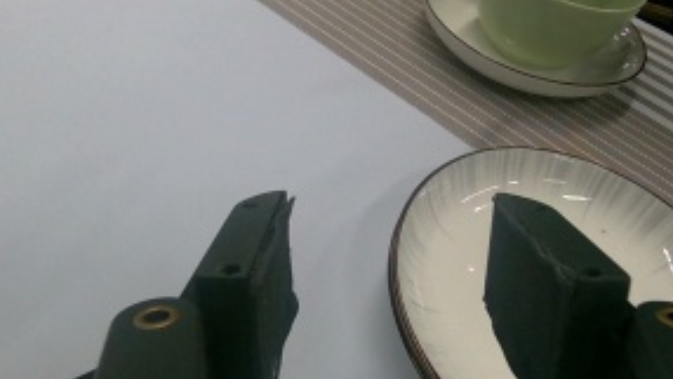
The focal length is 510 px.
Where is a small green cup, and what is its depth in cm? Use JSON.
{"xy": [549, 24], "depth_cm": 33.8}
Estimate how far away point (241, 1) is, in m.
0.384
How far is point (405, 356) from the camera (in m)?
0.233
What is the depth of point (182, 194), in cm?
26.5
